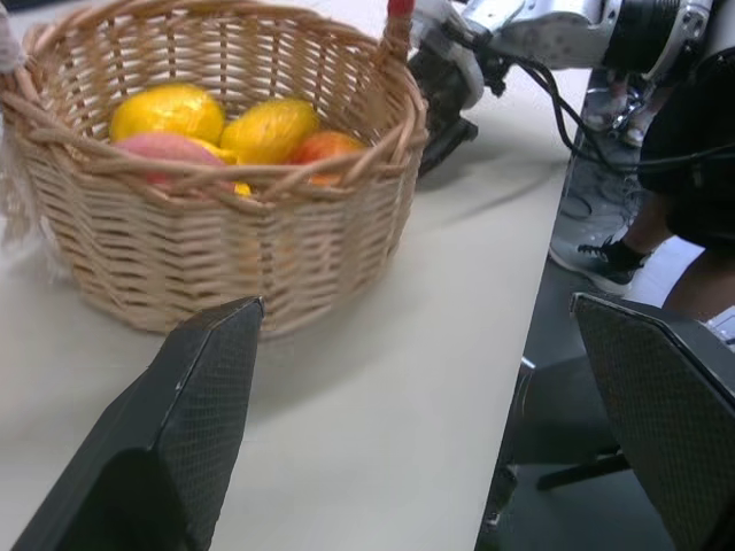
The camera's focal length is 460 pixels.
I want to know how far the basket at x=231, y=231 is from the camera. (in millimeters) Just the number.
173
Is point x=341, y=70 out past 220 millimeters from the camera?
yes
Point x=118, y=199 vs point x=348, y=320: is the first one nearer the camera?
yes
